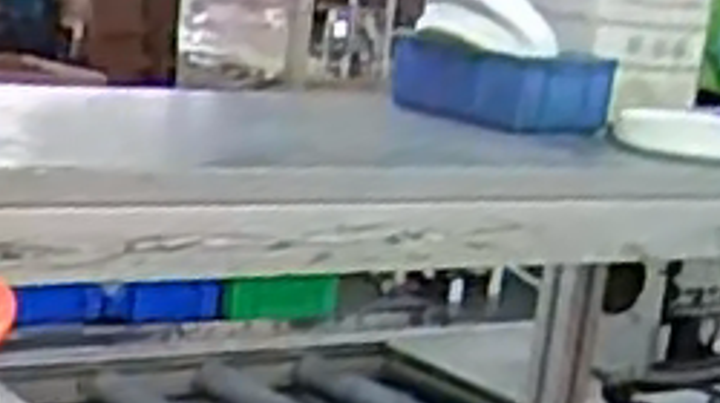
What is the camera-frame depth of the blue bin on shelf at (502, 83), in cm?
115.8
